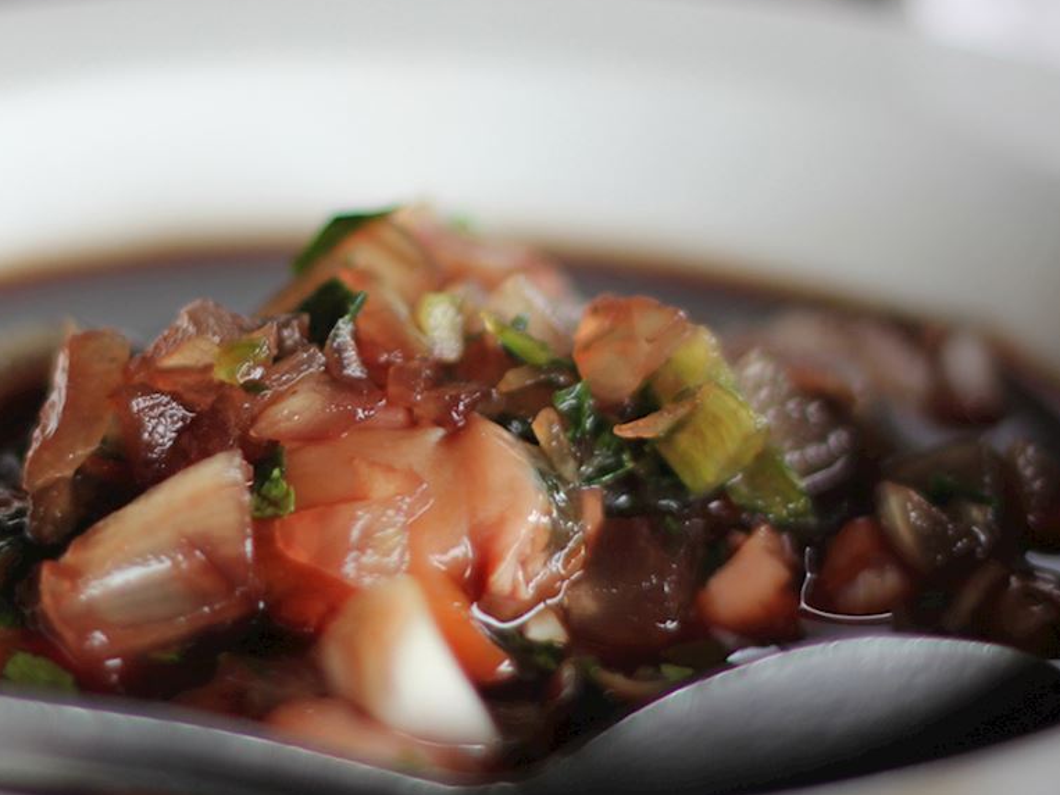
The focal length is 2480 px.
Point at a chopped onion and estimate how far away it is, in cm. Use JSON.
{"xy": [157, 566], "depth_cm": 13.7}
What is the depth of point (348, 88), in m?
0.194
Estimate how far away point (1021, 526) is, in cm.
15.7
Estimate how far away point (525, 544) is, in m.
0.141
